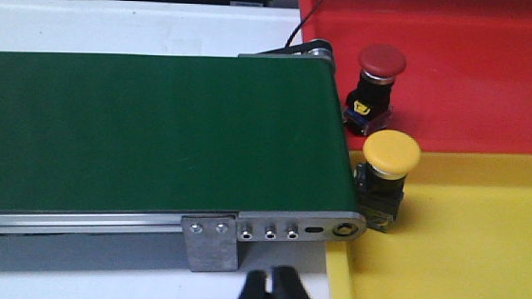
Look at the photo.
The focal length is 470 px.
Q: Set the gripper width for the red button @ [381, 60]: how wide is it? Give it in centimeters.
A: 3.7 cm
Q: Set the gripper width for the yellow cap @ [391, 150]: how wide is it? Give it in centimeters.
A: 3.6 cm
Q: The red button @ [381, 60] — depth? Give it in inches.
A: 14.6 in
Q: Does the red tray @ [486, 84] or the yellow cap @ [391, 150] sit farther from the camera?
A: The red tray
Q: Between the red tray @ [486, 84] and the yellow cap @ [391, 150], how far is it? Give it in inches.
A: 9.3 in
